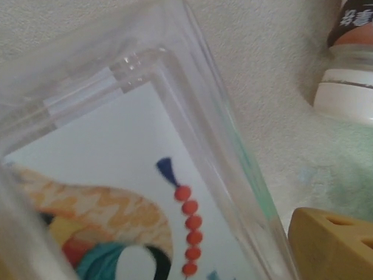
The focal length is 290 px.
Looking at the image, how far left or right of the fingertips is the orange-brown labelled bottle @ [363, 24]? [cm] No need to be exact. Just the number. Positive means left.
-7
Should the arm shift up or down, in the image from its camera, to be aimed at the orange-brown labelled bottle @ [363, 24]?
up
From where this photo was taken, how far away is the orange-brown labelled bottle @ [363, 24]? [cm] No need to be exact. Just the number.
10
